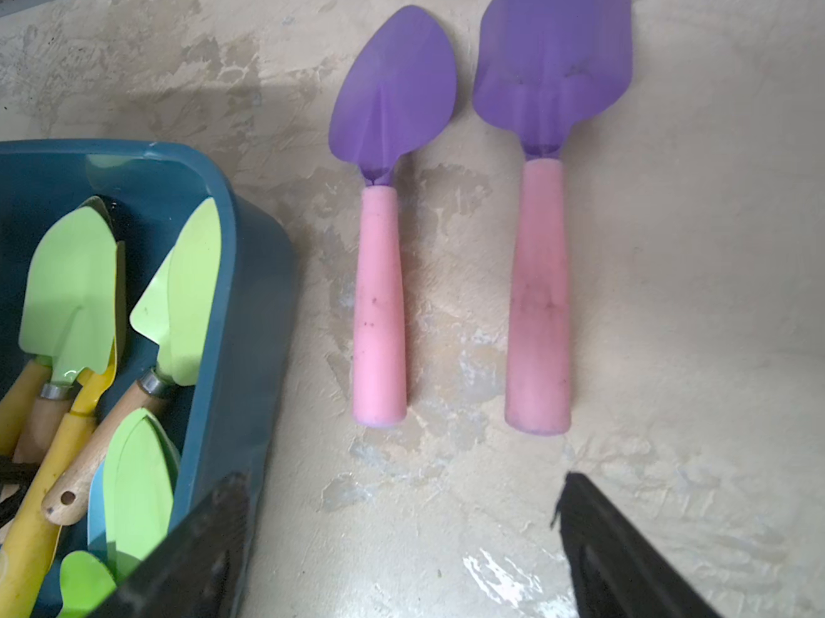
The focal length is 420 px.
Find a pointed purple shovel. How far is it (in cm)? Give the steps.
Pixel: (396, 98)
Edge pixels: (352, 363), (409, 6)
Apparent span = √((409 - 352)² + (363 - 6)²) = 362 px
Physical span ≈ 18.7 cm
Depth = focal length × physical span / apparent span = 420 × 18.7 / 362 = 21.7 cm
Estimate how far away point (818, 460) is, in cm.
14.6
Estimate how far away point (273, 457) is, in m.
0.224
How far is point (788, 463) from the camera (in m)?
0.149
